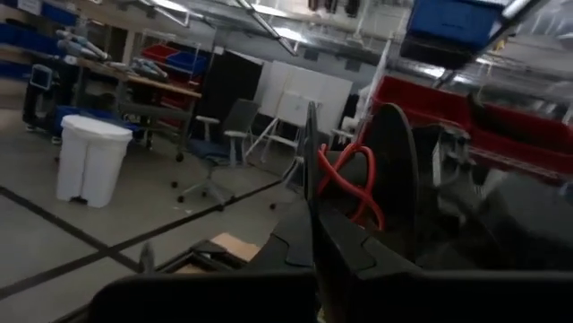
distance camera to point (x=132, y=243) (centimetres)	190.1
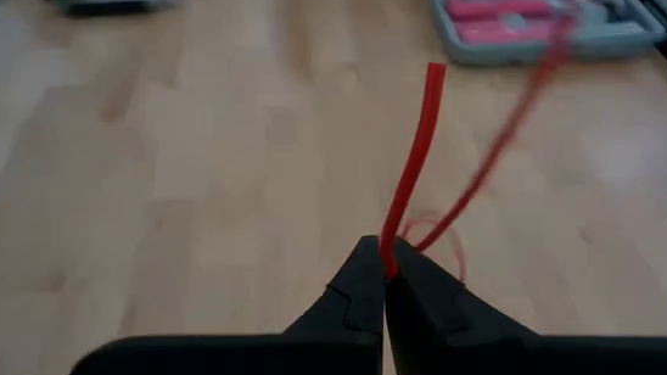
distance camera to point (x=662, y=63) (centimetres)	36.2
